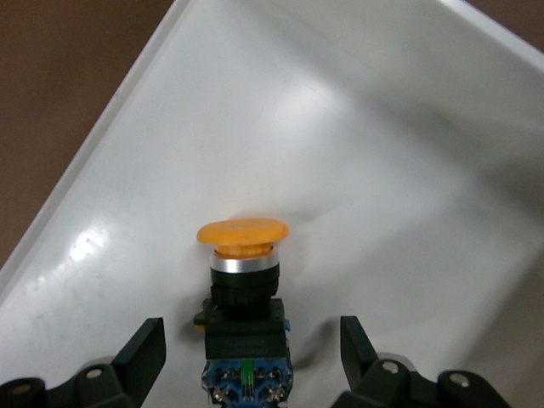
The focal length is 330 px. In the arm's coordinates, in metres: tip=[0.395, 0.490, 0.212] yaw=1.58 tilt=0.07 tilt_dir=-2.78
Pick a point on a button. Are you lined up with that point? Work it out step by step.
Button: pixel (243, 288)
Where the gripper would land: (252, 325)
Error right in the picture ≈ 0.000 m
Error up in the picture ≈ 0.029 m
Picture right, in the arm's axes = (cos(yaw), sin(yaw)) = (cos(1.58), sin(1.58)) = (-0.009, 1.000)
Picture up, in the arm's axes = (-sin(yaw), cos(yaw)) = (-1.000, -0.009)
Move = error right × picture right + error up × picture up = 0.000 × (-0.009, 1.000) + 0.029 × (-1.000, -0.009) = (-0.029, 0.000) m
Target = tip + move = (0.395, 0.490) + (-0.029, 0.000) = (0.366, 0.490) m
Distance to move = √((-0.029)² + 0.000²) = 0.029 m
Lined up (within 0.02 m)? 0.029 ≥ 0.02, so no
